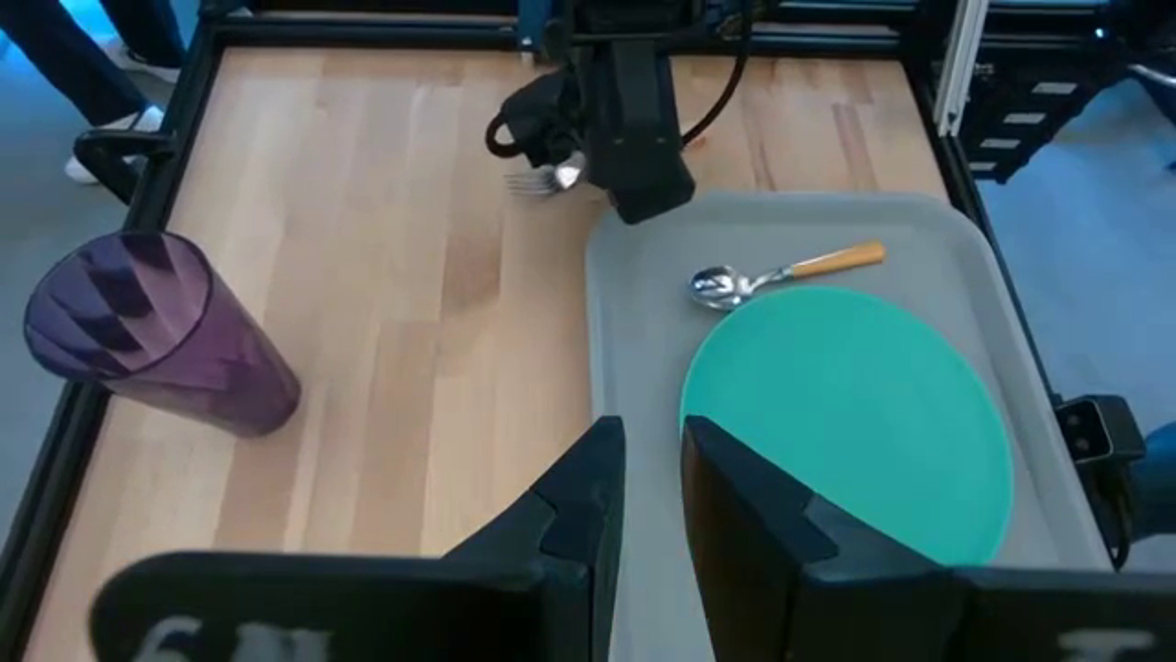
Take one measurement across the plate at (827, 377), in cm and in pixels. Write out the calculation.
Actual size ≈ 24.8 cm
Edge pixels: (721, 321), (1010, 488)
Size in pixels = √((1010 - 721)² + (488 - 321)²) = 334 px
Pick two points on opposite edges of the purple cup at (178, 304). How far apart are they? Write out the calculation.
Actual size ≈ 9.0 cm
Edge pixels: (146, 402), (197, 249)
Size in pixels = √((197 - 146)² + (402 - 249)²) = 161 px
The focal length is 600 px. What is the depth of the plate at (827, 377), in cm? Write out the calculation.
Depth = focal length × actual size / size in pixels = 600 × 24.8 / 334 = 44.6 cm
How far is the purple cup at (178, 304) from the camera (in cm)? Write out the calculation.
Depth = focal length × actual size / size in pixels = 600 × 9.0 / 161 = 33.5 cm
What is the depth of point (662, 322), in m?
0.50
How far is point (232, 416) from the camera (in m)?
0.40
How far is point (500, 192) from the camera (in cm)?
55.6
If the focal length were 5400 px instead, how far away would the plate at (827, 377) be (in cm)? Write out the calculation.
Depth = focal length × actual size / size in pixels = 5400 × 24.8 / 334 = 401.0 cm
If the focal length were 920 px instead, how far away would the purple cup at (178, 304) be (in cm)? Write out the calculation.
Depth = focal length × actual size / size in pixels = 920 × 9.0 / 161 = 51.4 cm
